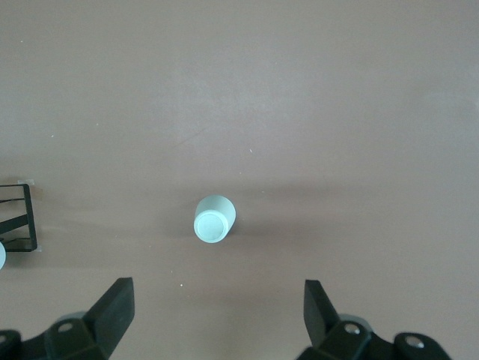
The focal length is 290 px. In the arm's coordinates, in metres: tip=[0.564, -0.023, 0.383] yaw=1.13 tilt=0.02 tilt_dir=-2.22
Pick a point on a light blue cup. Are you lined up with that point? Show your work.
Light blue cup: pixel (215, 215)
Spot straight below the gripper: (237, 190)
Offset right in the image ≈ -0.034 m
Offset up in the image ≈ -0.028 m
Image right, in the arm's axes = (cos(yaw), sin(yaw)) = (cos(1.13), sin(1.13)) = (0.427, 0.904)
Image up, in the arm's axes = (-sin(yaw), cos(yaw)) = (-0.904, 0.427)
Move = offset right × image right + offset up × image up = -0.034 × (0.427, 0.904) + (-0.028) × (-0.904, 0.427) = (0.011, -0.043) m
Goal = tip + move = (0.564, -0.023) + (0.011, -0.043) = (0.575, -0.066) m
Length of the move = √(0.011² + (-0.043)²) = 0.044 m
Lined up (within 0.02 m)? 0.044 ≥ 0.02, so no
